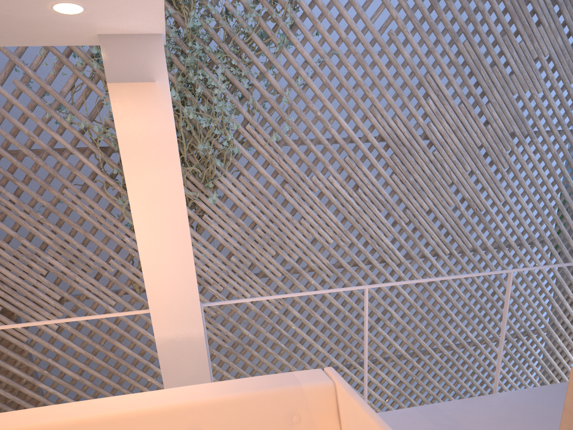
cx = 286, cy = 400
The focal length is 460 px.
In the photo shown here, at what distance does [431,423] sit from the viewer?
167 cm

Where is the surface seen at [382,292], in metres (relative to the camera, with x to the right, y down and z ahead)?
(0.98, -1.10, 4.69)

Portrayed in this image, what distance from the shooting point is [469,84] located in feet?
9.85

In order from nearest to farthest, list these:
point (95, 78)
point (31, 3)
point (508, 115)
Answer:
point (31, 3)
point (95, 78)
point (508, 115)

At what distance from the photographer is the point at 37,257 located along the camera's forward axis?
2.57 m

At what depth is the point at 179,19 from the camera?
93.8 inches

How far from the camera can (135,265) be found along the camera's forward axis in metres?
4.07

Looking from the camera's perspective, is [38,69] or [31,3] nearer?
[31,3]

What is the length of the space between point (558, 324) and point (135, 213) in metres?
3.96

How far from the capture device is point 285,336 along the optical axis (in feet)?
10.6

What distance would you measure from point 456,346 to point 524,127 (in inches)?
63.8

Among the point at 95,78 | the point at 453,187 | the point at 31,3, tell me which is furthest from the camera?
the point at 453,187

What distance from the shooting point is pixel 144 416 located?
1.09 meters

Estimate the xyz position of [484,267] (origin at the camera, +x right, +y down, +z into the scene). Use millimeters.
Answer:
(1571, -1047, 3645)

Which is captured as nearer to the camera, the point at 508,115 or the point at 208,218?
the point at 208,218

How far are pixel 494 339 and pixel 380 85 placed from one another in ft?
7.08

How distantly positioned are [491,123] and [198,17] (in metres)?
2.03

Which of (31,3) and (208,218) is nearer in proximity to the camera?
(31,3)

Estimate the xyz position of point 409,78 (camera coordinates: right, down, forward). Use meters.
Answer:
(0.77, -2.00, 2.87)

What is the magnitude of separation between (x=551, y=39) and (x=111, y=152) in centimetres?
298

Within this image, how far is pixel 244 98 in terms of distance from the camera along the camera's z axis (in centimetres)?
266

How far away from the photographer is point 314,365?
4.83 metres

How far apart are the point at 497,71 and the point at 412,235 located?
3.74ft
